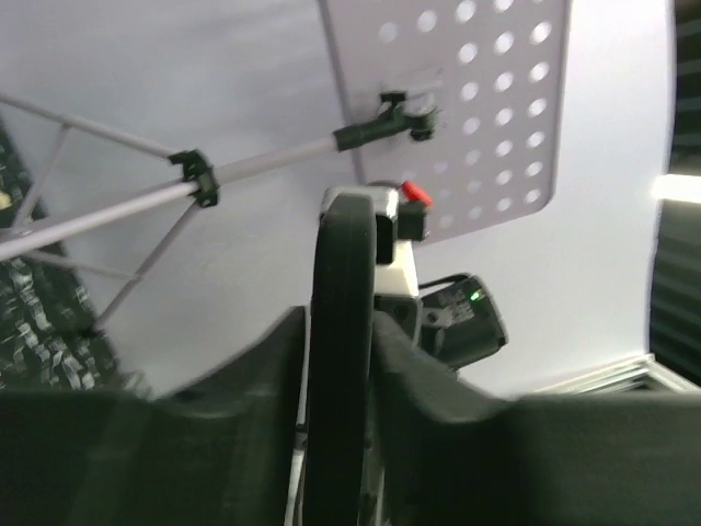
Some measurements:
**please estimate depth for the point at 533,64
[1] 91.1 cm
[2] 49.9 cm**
2

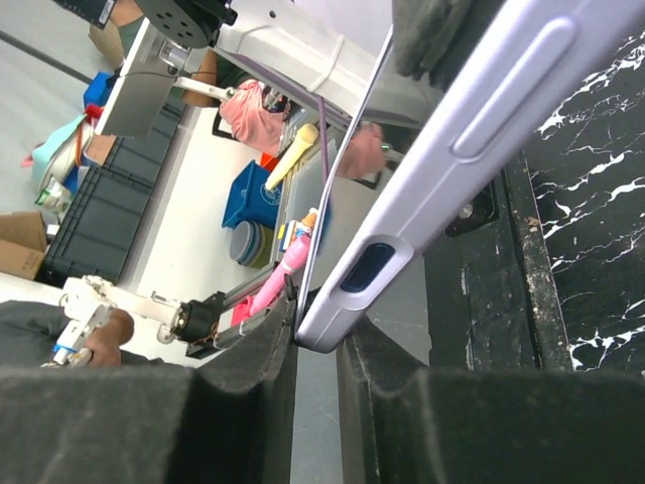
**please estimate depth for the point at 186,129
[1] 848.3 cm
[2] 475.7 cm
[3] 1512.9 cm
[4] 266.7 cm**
4

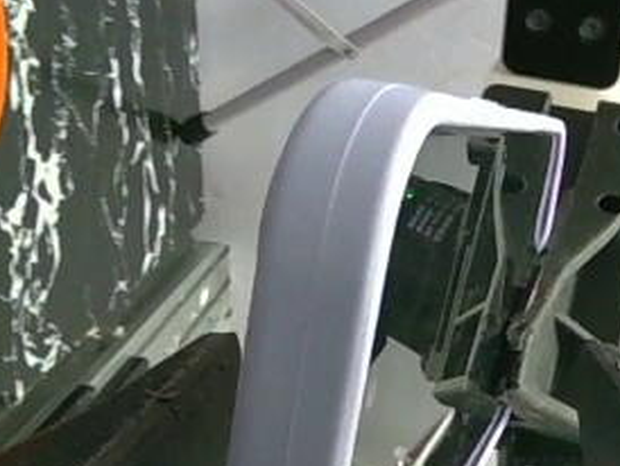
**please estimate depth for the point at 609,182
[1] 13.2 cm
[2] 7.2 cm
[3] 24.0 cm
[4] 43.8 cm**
3

